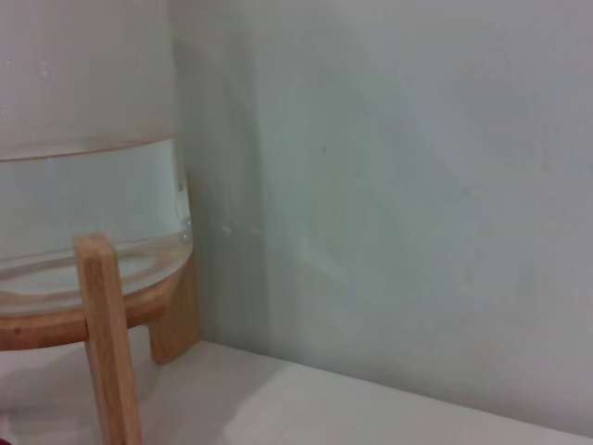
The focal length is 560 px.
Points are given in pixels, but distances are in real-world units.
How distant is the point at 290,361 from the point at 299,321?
3.8 centimetres

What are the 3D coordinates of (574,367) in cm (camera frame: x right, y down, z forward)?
(16.0, 8.4, 33.5)

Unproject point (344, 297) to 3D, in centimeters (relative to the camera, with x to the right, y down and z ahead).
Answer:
(2.9, 5.1, 39.8)

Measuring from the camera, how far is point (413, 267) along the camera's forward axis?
366 mm

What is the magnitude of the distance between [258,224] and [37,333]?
0.18 m

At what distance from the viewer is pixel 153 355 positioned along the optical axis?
1.430 feet

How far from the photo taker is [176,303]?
0.43m

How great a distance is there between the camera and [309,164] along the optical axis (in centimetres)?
38.1

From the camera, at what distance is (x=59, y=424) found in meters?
0.37

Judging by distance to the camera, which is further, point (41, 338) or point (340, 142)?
point (340, 142)

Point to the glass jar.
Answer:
[87, 195]

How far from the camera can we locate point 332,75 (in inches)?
13.95

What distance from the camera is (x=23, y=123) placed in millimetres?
263

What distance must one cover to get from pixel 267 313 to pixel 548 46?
26.6 centimetres

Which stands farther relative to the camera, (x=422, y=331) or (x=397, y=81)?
(x=422, y=331)

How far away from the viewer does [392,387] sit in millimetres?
400

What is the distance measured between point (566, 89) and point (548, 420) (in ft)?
0.66

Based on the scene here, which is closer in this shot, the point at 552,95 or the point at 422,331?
the point at 552,95
